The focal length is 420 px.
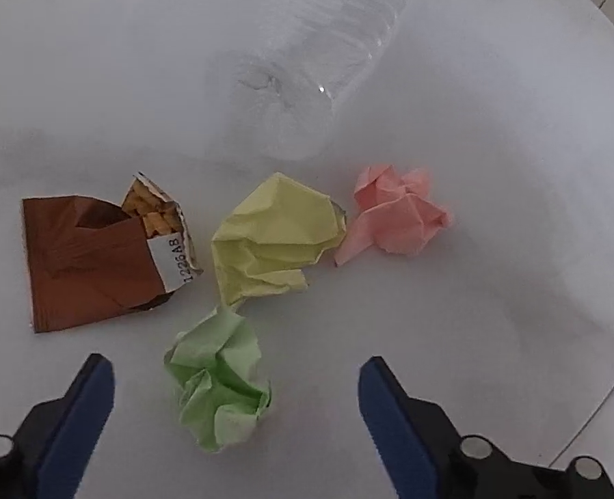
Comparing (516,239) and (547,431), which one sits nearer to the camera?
(547,431)

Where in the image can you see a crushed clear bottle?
[325, 43]

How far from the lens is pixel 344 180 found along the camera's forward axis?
0.189 meters

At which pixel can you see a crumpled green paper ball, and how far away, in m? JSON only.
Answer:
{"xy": [221, 387], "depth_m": 0.119}

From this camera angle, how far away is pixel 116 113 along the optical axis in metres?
0.177

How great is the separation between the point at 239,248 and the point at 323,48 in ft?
0.271

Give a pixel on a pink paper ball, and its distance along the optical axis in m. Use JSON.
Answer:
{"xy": [399, 217], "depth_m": 0.163}

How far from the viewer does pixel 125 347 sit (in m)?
0.137

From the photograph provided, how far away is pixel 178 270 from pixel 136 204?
0.033m

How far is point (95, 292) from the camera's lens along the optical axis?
0.447 ft

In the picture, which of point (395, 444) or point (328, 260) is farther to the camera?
point (328, 260)

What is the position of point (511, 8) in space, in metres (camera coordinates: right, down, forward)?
(0.212, -0.234, 0.332)

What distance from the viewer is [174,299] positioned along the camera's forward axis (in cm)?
14.9

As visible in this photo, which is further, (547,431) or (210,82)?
(210,82)

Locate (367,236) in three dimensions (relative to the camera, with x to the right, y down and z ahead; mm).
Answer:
(24, -5, 166)

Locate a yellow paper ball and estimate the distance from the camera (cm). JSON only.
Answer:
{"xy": [277, 238], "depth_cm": 14.7}

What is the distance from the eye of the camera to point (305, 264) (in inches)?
6.14

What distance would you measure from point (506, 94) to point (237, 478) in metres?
0.277

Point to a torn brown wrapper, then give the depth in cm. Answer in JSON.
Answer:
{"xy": [99, 262], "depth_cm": 13.5}

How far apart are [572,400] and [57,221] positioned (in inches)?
9.65

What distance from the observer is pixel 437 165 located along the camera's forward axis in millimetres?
207

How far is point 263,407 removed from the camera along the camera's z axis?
0.380ft
